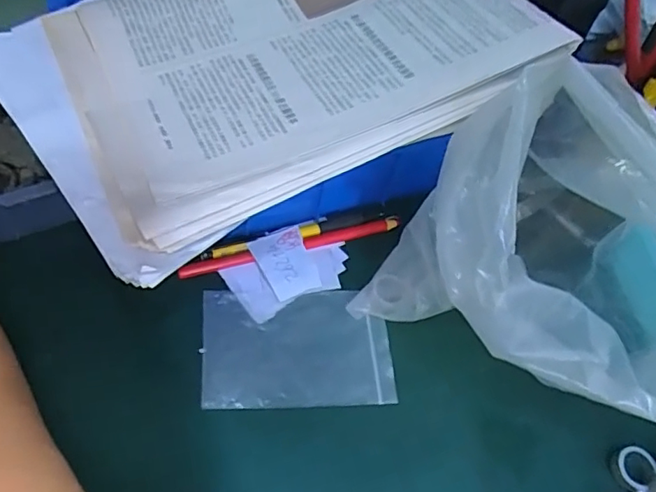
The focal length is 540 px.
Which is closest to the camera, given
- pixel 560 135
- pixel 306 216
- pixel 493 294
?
pixel 493 294

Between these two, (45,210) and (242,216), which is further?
(45,210)

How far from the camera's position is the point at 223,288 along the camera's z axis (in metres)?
0.371

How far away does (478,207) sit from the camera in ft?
0.872

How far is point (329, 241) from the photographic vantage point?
0.402 meters

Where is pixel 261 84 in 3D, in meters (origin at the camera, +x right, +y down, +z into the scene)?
(-0.041, -0.098, 0.328)

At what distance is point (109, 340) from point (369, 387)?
16.7 cm

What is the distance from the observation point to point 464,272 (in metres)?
0.261

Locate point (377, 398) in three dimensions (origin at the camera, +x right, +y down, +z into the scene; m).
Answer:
(0.032, 0.098, 0.350)

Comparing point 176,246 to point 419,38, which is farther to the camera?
point 419,38

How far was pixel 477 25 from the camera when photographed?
32.9cm

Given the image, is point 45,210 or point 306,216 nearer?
point 45,210

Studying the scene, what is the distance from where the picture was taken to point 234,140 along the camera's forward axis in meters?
0.306

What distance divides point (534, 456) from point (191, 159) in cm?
27.5

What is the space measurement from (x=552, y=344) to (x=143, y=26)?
1.047ft

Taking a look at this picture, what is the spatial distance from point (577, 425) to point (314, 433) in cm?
17.4

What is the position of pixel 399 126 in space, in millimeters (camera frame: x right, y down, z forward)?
(39, -67, 304)

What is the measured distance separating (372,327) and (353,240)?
2.80 inches

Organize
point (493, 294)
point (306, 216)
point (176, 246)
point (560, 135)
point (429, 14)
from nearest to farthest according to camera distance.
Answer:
1. point (493, 294)
2. point (176, 246)
3. point (560, 135)
4. point (429, 14)
5. point (306, 216)

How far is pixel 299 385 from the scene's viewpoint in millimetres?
345

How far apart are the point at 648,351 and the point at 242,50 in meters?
0.297

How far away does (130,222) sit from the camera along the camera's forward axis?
0.915 ft

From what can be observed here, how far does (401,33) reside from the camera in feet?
1.110
